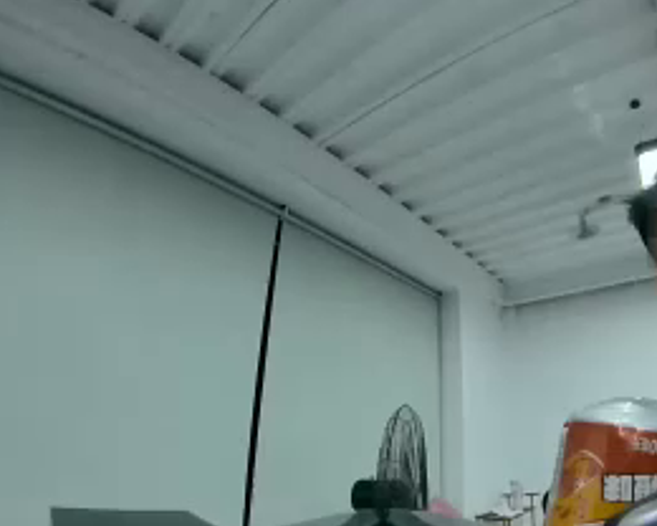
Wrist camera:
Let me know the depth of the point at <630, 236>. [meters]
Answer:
Approx. 2.583 meters
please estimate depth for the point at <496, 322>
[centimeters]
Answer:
Approx. 348.6 centimeters
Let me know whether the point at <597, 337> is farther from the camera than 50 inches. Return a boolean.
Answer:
True
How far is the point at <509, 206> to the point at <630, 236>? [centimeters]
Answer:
Approx. 118.3 centimeters
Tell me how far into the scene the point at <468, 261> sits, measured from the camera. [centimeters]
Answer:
Approx. 324.4 centimeters
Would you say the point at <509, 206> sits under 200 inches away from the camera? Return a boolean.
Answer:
True
